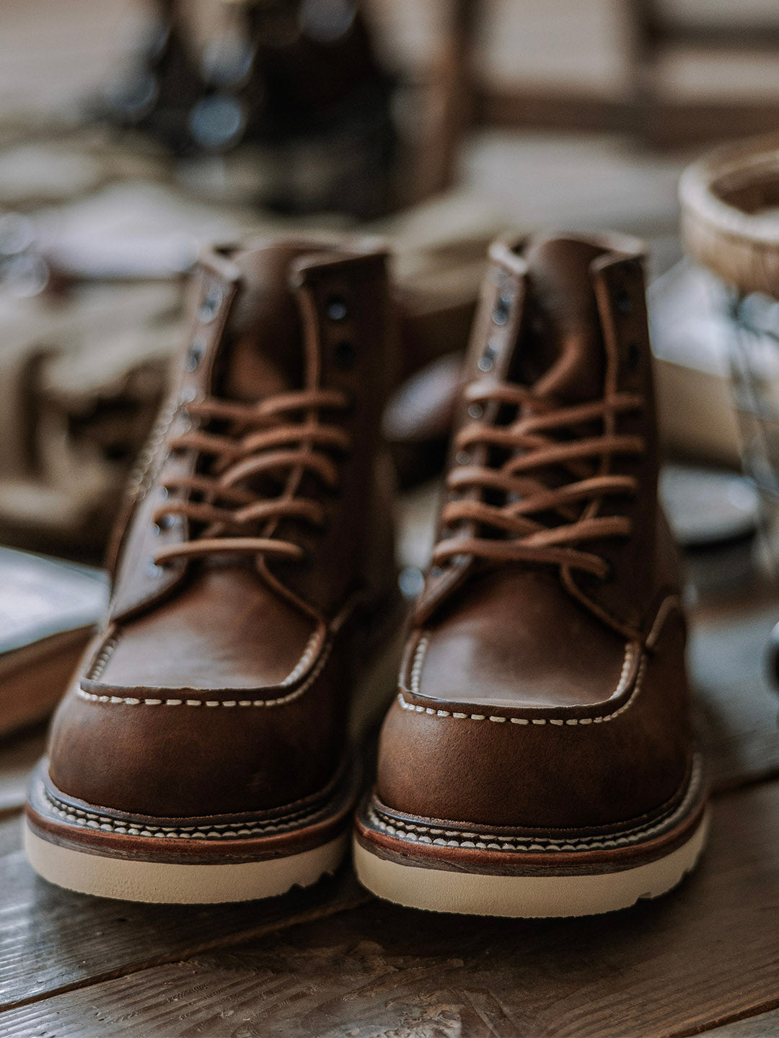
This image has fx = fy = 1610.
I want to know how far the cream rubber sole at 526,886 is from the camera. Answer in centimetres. 49.9 cm
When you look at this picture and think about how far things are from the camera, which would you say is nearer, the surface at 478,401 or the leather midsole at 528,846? The leather midsole at 528,846
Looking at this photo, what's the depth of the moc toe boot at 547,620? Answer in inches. 21.7 in
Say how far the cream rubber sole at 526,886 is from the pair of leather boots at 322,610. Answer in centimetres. 13.1 cm
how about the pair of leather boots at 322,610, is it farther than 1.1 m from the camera No
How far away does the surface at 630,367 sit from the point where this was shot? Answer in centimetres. 59.5 cm
